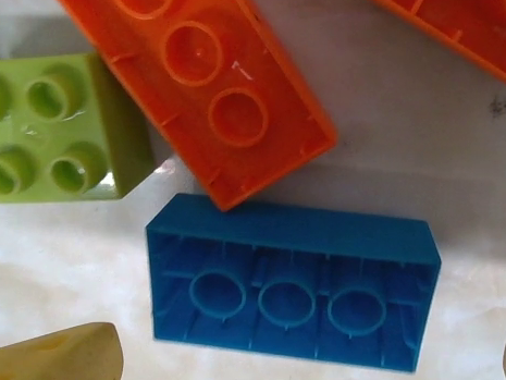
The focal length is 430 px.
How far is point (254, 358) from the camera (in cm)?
13.5
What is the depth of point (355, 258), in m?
0.099
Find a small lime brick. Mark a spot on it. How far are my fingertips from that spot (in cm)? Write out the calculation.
Where the fingertips would meet: pixel (313, 343), depth ≈ 9.3 cm
Small lime brick: pixel (44, 129), depth ≈ 9.0 cm
Ahead = object depth - fingertip depth = 9.0 - 9.3 = -0.3 cm
Right of the fingertips ≈ -5.7 cm
Down from the fingertips ≈ -4.7 cm
Distance = √(ahead² + right² + down²) = √((-0.3)² + (-5.7)² + (-4.7)²) = 7.4 cm
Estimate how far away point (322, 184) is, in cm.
11.0
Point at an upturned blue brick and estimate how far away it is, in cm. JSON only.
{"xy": [294, 281], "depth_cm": 9.5}
